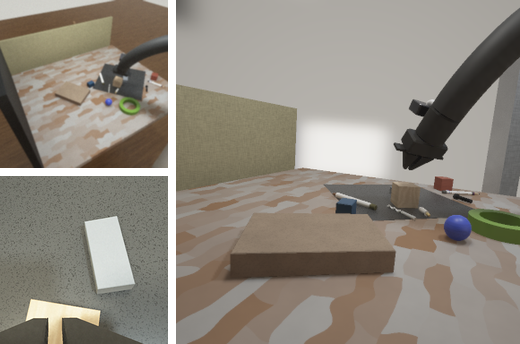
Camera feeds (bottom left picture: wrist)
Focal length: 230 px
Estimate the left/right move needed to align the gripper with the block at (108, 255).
4.6 cm right.
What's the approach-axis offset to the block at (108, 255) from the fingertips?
8.4 cm.
